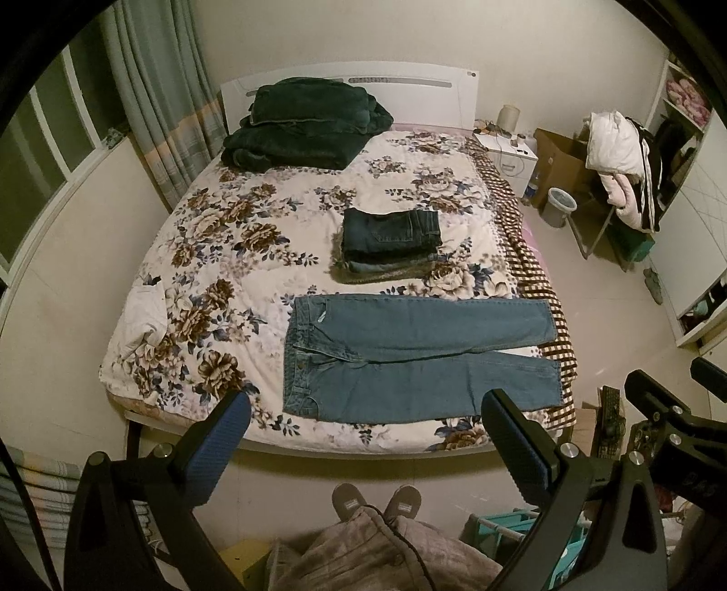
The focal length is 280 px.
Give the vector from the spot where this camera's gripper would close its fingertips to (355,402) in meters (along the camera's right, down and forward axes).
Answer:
(-0.027, 0.222, 0.586)

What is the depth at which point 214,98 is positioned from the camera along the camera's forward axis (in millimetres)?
1341

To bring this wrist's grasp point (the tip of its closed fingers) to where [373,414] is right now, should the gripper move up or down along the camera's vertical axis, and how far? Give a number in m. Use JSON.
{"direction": "down", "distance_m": 0.253}

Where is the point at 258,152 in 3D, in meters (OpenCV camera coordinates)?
(-0.552, -0.800, 1.194)

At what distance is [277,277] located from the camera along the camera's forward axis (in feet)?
2.95

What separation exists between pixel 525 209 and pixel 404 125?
1.13m

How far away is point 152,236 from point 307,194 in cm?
99.7

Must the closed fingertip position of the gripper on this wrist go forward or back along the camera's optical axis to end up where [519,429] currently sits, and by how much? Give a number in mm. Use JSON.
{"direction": "back", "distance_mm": 46}

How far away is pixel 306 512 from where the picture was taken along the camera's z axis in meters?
0.89

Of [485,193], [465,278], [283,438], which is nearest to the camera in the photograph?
[283,438]

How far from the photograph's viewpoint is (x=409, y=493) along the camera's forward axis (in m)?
0.92

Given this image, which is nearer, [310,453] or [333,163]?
[310,453]

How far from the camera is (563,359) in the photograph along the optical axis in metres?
0.73

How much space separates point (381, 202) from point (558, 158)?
1474 mm

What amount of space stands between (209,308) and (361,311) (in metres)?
0.52

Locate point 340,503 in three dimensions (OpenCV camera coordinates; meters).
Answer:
(-0.101, 0.784, 0.907)

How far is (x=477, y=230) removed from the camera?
1.01m

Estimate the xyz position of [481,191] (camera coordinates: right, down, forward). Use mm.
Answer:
(554, -549, 1155)

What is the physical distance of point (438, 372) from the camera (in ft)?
2.45

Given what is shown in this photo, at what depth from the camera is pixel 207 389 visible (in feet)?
2.35

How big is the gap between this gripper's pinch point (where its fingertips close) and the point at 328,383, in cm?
63.9

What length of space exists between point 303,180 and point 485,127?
4.742ft

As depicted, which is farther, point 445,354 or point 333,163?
point 333,163

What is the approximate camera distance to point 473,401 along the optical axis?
706 millimetres

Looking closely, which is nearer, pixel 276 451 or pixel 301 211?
pixel 276 451

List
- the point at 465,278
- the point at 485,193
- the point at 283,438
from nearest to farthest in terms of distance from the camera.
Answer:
the point at 283,438 → the point at 465,278 → the point at 485,193

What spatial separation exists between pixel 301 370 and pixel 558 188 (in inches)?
85.02
